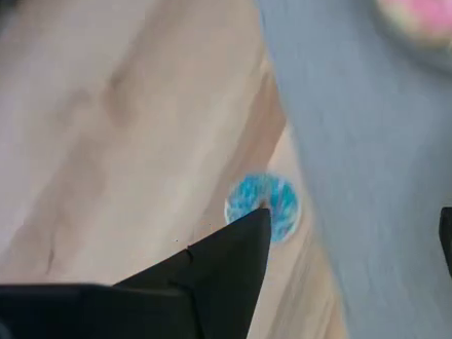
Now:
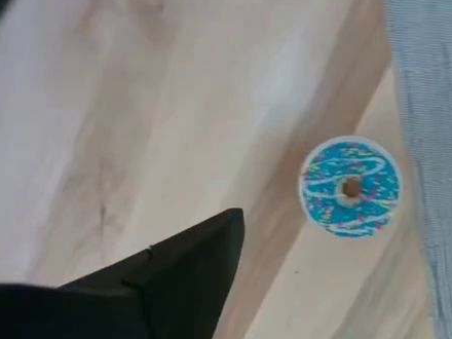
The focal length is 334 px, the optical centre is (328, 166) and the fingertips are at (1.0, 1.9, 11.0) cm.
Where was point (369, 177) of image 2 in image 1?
[274, 194]
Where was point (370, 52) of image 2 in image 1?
[271, 122]
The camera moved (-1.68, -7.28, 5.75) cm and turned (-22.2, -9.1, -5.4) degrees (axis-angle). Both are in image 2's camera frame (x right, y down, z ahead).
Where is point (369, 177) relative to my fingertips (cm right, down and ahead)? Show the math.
Same point in image 1: (274, 194)
Lens distortion: small
Without the rotation = (274, 194) rotated by (22.2, 9.1, 5.4) degrees = (331, 59)
Shift in y = 59 − 177 = -118 px
Pixels from centre = 59 − 166 = -107 px
Depth = (focal length × move down − pixels from centre × move ahead) ÷ shift = (334 × (-7.28) − (-107) × 5.75) ÷ (-118) = (-2431.52 − (-615.25)) ÷ (-118) = -1816.27 ÷ (-118) = 15.4 cm
Right of the camera = (x − centre x) × depth ÷ focal length = (369 − 328) × 15.4 ÷ 334 = 1.9 cm
Down from the camera = (y − centre y) × depth ÷ focal length = (177 − 166) × 15.4 ÷ 334 = 0.5 cm
Offset = (right, down, depth) − fingertips = (1.9, 0.5, 15.4) − (1.0, 1.9, 11.0) = (0.9, -1.4, 4.4) cm
Between the fingers? no
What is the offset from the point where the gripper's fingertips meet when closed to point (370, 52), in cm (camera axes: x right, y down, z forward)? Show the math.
Same point in image 1: (271, 122)
Lens distortion: small
Without the rotation = (271, 122) rotated by (22.2, 9.1, 5.4) degrees = (333, -26)
Shift in y = -26 − 52 = -78 px
Pixels from centre = -26 − 166 = -192 px
Depth = (focal length × move down − pixels from centre × move ahead) ÷ shift = (334 × (-7.28) − (-192) × 5.75) ÷ (-78) = (-2431.52 − (-1104)) ÷ (-78) = -1327.52 ÷ (-78) = 17.0 cm
Right of the camera = (x − centre x) × depth ÷ focal length = (370 − 328) × 17.0 ÷ 334 = 2.1 cm
Down from the camera = (y − centre y) × depth ÷ focal length = (52 − 166) × 17.0 ÷ 334 = -5.8 cm
Offset = (right, down, depth) − fingertips = (2.1, -5.8, 17.0) − (1.0, 1.9, 11.0) = (1.1, -7.7, 6.0) cm
Between the fingers? no
